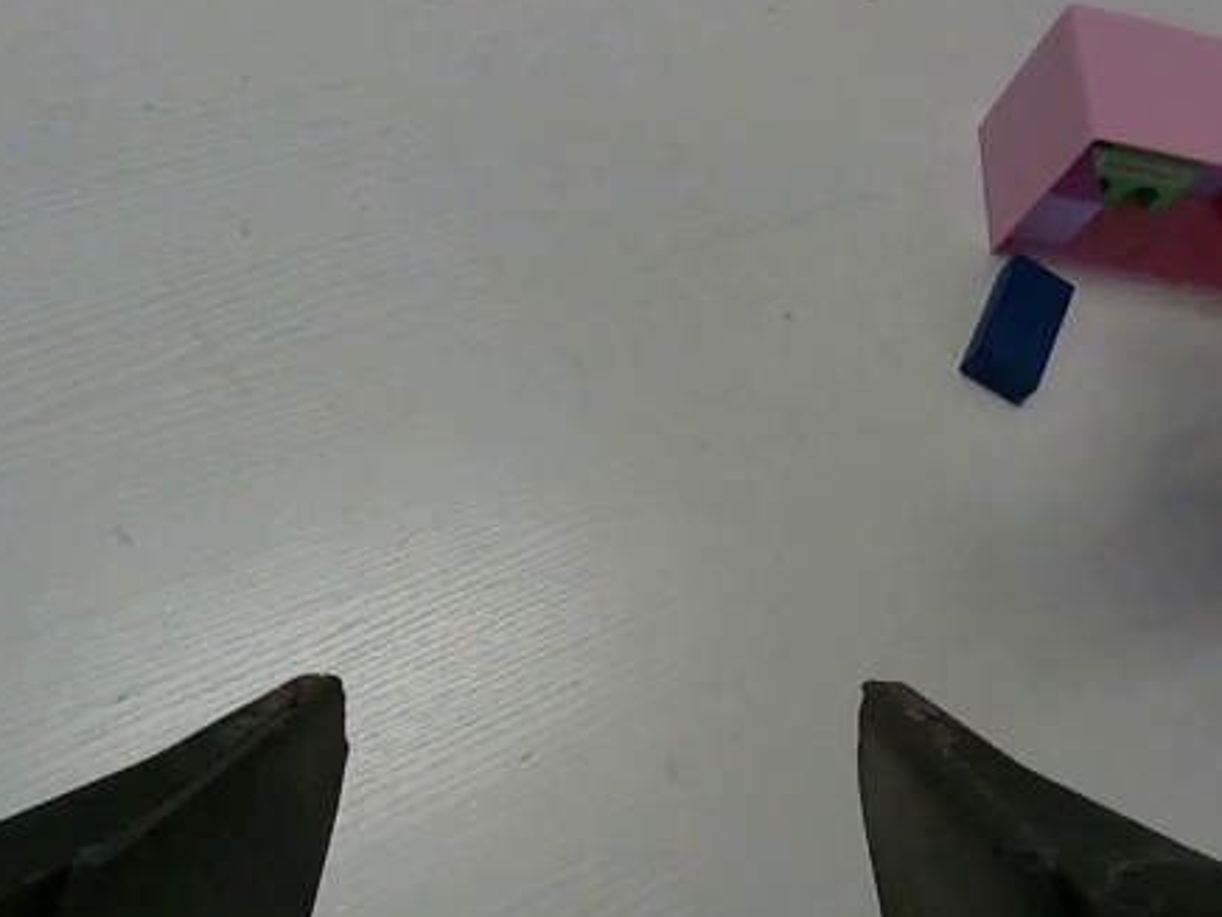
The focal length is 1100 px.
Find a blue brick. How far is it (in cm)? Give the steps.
Location: (1018, 329)
Opposite edges: (983, 315), (1053, 344)
Span in the image = sqrt((1053 - 983)^2 + (344 - 315)^2) = 76 px
True span: about 3.2 cm
Distance = focal length * true span / span in the image = 1100 * 3.2 / 76 = 46.3 cm
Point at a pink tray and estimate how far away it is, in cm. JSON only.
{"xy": [1203, 116], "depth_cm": 43.1}
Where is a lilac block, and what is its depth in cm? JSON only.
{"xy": [1052, 206], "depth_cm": 45.3}
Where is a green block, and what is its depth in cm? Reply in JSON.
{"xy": [1133, 172], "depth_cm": 43.5}
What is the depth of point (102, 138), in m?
0.39
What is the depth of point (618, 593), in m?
0.38
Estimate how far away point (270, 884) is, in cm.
12.0
